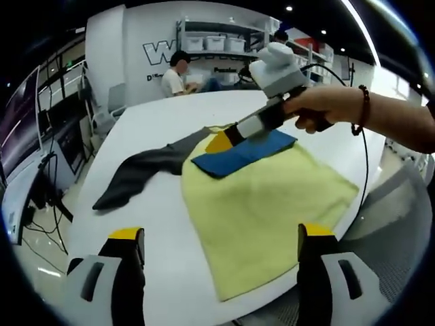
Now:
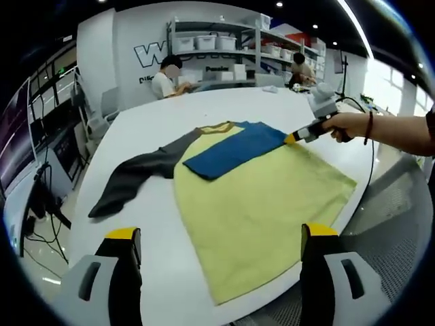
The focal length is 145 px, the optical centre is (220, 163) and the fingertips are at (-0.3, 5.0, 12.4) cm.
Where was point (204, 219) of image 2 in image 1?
[211, 216]
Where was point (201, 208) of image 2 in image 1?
[208, 205]
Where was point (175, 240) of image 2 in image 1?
[181, 236]
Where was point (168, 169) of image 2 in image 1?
[176, 166]
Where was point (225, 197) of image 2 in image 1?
[233, 196]
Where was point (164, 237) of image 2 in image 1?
[170, 232]
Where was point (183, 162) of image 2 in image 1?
[191, 160]
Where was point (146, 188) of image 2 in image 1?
[153, 184]
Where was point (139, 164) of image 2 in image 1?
[147, 160]
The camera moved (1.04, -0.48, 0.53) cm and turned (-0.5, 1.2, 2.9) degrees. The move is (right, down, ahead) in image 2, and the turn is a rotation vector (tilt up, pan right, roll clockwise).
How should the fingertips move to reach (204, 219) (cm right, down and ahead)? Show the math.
In image 1: (211, 216)
Lens distortion: small
Corrected for the turn = (211, 216) rotated by (0.5, -1.2, -2.9) degrees = (211, 215)
Disparity in x = 211 - 204 = 7 px, too small to triangulate
Depth ≈ 21.3 cm
Right of the camera ≈ -2.6 cm
Down from the camera ≈ 8.7 cm
From the fingertips = (right, down, depth) - fingertips = (-2.6, 8.7, 21.3) - (-0.3, 5.0, 12.4) = (-2.3, 3.7, 8.9) cm
If I closed now, would that point be between the fingertips? no
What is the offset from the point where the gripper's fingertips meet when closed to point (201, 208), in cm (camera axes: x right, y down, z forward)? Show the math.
In image 1: (208, 205)
Lens distortion: small
Corrected for the turn = (208, 205) rotated by (0.5, -1.2, -2.9) degrees = (207, 204)
Disparity in x = 207 - 201 = 6 px, too small to triangulate
Depth ≈ 22.9 cm
Right of the camera ≈ -3.2 cm
Down from the camera ≈ 7.4 cm
From the fingertips = (right, down, depth) - fingertips = (-3.2, 7.4, 22.9) - (-0.3, 5.0, 12.4) = (-2.9, 2.4, 10.5) cm
If I closed now, would that point be between the fingertips? no
